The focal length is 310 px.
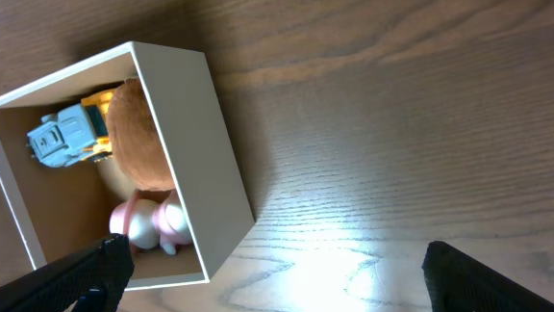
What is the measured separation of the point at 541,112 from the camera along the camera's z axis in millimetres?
243

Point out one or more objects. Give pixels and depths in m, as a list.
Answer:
- container (191, 141): 0.265 m

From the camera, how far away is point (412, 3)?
0.25 meters

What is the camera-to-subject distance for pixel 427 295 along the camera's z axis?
0.985 ft

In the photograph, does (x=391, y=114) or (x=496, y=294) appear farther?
(x=391, y=114)

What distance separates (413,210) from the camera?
28.7cm

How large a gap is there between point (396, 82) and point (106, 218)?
1.188 feet

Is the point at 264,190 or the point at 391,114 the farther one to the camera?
the point at 264,190

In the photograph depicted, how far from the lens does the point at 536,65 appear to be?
23.7 centimetres

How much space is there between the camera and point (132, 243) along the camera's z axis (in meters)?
0.33

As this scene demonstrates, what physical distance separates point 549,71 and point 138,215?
1.254 ft

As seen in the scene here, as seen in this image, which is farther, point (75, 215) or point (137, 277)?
point (75, 215)

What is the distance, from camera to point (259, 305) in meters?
0.36

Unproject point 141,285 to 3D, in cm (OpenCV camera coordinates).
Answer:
(-11.6, 11.1, 26.9)

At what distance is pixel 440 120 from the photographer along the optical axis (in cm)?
26.4

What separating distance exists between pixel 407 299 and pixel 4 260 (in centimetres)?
56.3

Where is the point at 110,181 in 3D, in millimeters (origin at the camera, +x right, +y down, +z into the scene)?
(-203, 31, 377)

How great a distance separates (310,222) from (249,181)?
0.07 m
